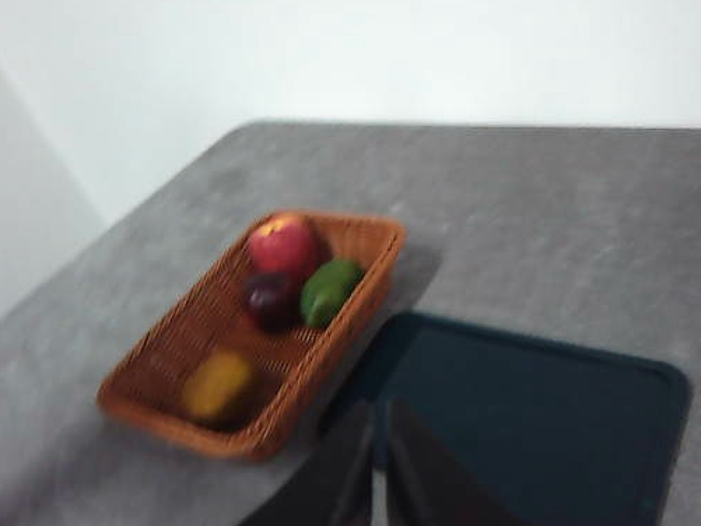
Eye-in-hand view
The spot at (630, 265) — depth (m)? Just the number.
0.581
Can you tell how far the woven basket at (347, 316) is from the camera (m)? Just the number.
0.550
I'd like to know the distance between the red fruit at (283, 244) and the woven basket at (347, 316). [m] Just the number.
0.130
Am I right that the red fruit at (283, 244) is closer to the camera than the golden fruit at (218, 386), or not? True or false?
False
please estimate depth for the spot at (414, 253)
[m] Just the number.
0.686
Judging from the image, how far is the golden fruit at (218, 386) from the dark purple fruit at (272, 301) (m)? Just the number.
0.105
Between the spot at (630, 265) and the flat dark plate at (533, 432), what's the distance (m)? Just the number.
0.206
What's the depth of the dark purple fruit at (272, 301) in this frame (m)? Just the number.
0.603
